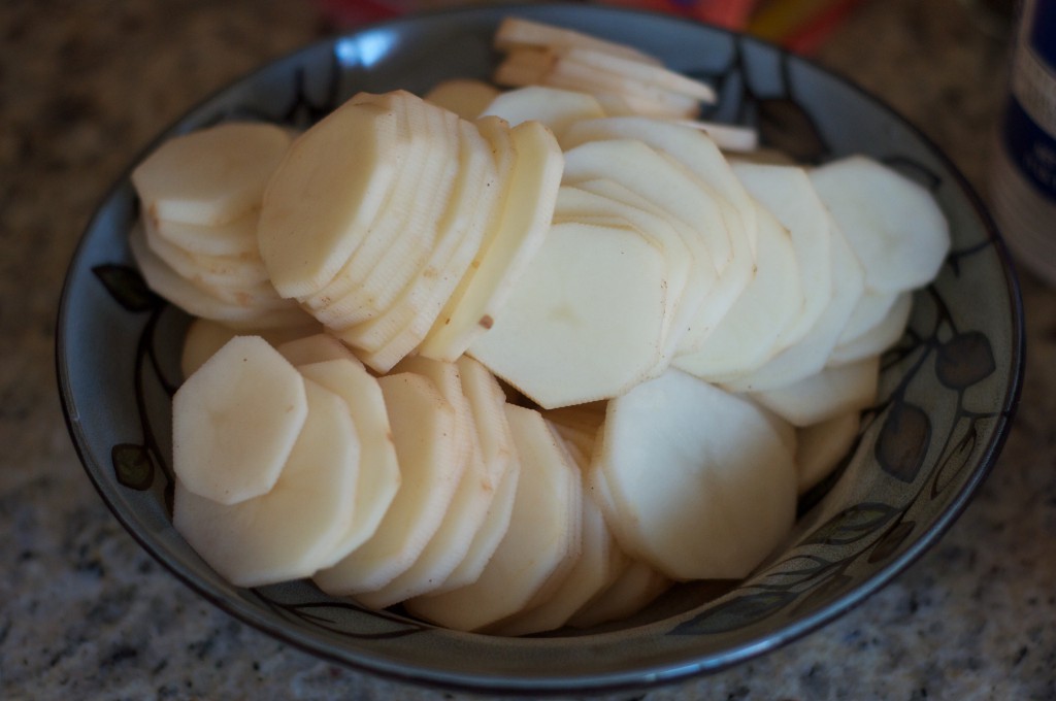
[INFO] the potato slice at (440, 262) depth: 46.1 cm.
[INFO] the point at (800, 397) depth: 52.2 cm.
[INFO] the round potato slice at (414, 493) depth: 45.2 cm.
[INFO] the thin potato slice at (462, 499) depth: 45.5 cm.
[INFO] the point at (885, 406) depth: 52.1 cm.
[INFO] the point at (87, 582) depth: 53.9 cm.
